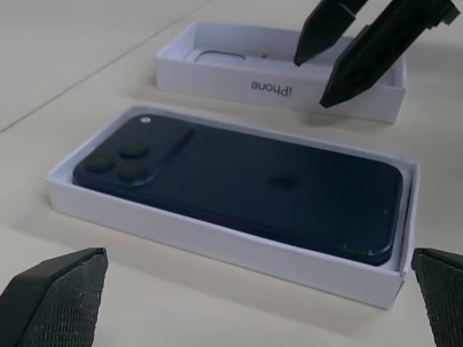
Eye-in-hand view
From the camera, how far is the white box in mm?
204 mm
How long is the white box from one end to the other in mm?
178 mm
